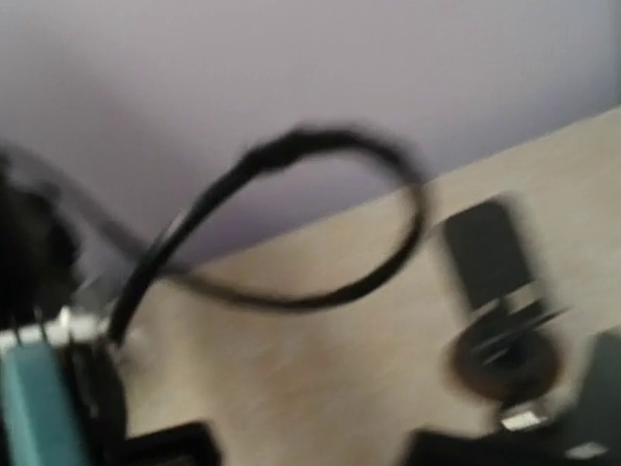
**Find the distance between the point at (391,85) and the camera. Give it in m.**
About 0.791 meters

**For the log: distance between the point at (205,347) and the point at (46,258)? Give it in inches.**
About 16.7 inches

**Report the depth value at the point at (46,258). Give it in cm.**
About 23.9 centimeters

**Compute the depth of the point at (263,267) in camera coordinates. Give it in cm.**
About 73.6 centimeters

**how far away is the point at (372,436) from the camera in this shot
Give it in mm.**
About 524 millimeters

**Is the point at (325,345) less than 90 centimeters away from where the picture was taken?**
Yes

